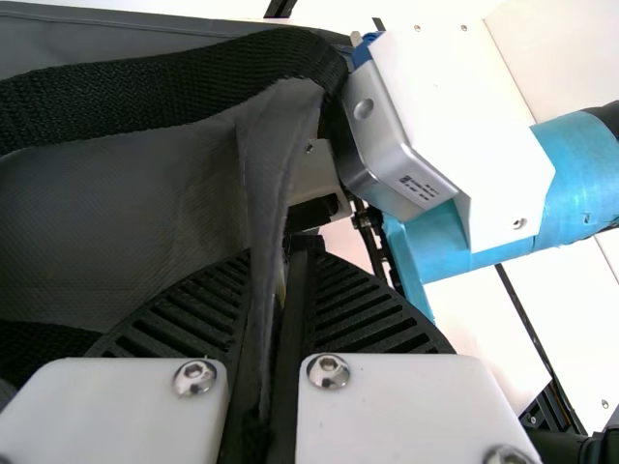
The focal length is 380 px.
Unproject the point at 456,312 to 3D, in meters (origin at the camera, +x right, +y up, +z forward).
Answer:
(0.187, -0.110, 0.476)

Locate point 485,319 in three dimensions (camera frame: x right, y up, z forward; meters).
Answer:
(0.233, -0.124, 0.497)

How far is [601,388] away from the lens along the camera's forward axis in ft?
1.895

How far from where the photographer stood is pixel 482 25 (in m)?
0.731

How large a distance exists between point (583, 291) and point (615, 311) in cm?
9.5

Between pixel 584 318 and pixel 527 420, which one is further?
pixel 584 318

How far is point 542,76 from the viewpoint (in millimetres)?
689

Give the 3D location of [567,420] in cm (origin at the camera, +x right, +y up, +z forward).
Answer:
(35.7, -26.9, 51.8)

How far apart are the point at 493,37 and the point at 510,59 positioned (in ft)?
0.189

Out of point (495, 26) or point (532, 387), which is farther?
point (495, 26)

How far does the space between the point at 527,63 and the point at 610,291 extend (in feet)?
1.462

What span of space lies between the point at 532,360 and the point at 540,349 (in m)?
0.027

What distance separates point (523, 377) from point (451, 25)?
59.2 centimetres

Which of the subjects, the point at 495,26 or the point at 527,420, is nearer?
the point at 527,420

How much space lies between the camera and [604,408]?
0.566 m

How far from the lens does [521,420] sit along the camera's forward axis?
1.560 ft

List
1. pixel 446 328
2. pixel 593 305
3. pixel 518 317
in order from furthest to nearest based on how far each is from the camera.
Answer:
pixel 593 305 → pixel 518 317 → pixel 446 328

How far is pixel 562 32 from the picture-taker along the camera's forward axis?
64.4 centimetres

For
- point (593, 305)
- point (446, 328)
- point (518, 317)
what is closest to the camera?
point (446, 328)

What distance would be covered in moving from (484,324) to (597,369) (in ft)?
0.850

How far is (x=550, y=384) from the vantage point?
52.3 centimetres

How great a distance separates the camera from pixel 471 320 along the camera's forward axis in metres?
0.484

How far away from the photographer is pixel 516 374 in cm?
49.6
